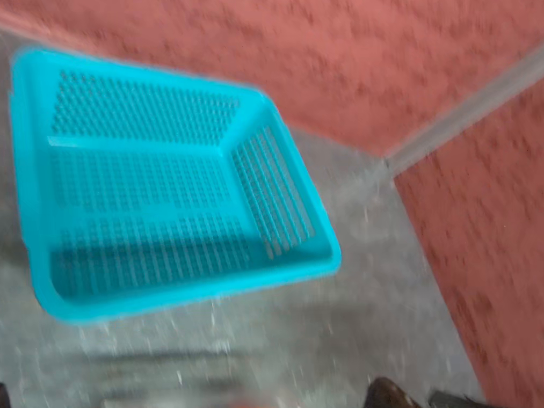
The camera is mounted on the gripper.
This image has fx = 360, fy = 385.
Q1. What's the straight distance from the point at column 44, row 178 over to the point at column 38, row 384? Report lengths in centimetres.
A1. 20.2 cm.

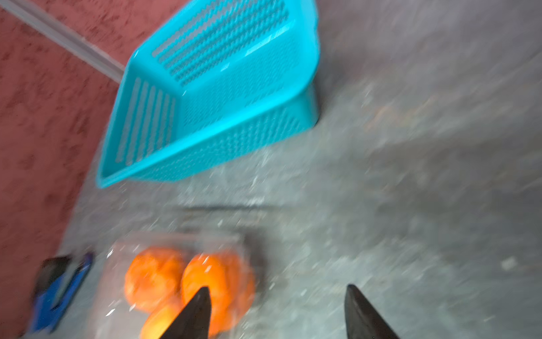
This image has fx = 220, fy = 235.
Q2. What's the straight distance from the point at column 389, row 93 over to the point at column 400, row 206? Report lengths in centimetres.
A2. 12.1 cm.

